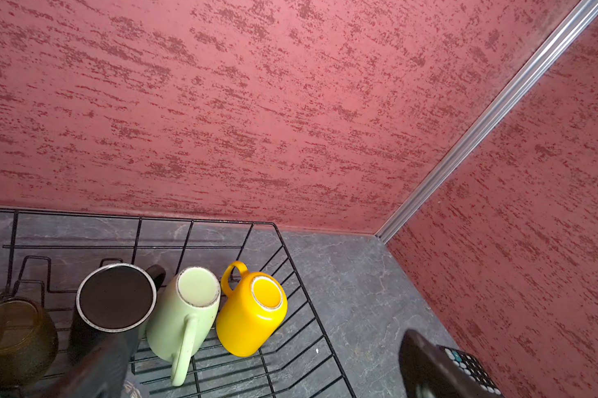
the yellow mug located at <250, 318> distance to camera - 371 millimeters
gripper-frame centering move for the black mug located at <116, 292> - Left: 161 millimeters, down: 145 millimeters
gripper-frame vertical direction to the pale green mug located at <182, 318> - Down
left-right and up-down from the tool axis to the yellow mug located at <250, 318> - Left: 16 millimeters, down: 225 millimeters
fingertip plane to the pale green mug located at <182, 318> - 165 millimeters
